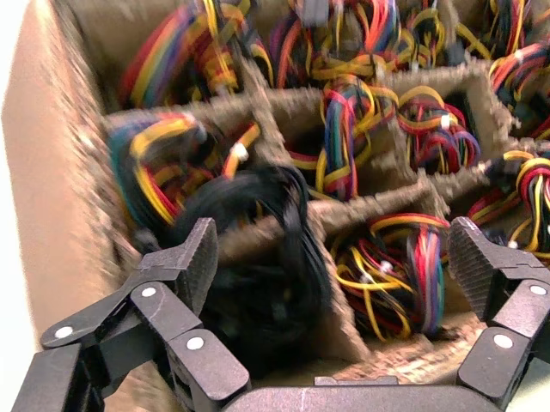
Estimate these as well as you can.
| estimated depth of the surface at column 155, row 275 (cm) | 11.2 |
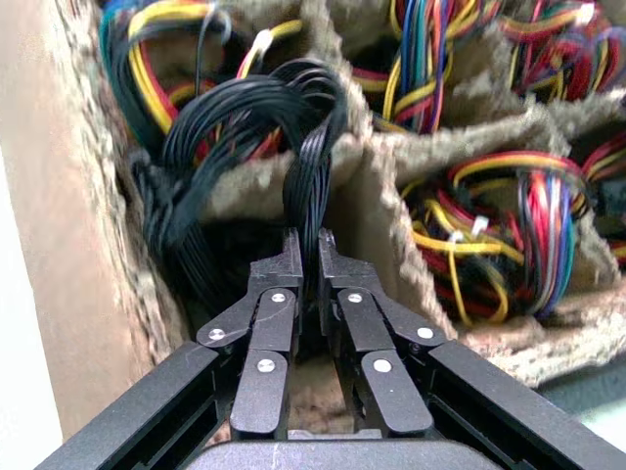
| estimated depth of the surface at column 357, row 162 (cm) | 17.9 |
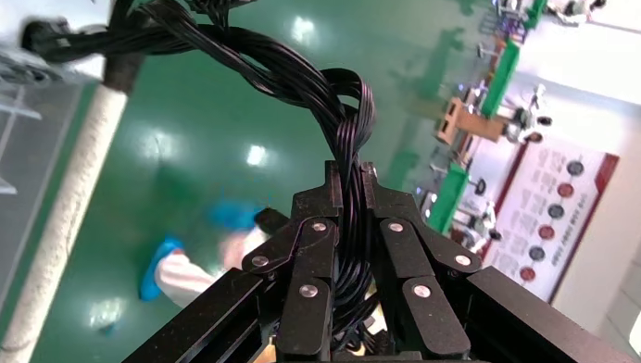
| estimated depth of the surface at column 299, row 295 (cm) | 8.8 |
